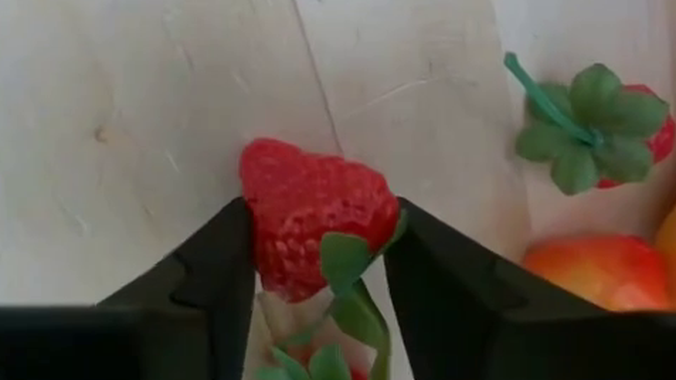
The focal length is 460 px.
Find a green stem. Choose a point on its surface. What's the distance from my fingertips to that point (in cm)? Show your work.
Where the fingertips would meet: pixel (322, 215), depth ≈ 10.9 cm
Green stem: pixel (580, 133), depth ≈ 10.1 cm
Ahead = object depth - fingertip depth = 10.1 - 10.9 = -0.8 cm
Right of the fingertips ≈ 5.6 cm
Down from the fingertips ≈ -1.9 cm
Total distance = √(ahead² + right² + down²) = √((-0.8)² + 5.6² + (-1.9)²) = 6.0 cm
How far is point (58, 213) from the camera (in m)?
0.097
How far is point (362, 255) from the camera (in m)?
0.081
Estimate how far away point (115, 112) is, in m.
0.094
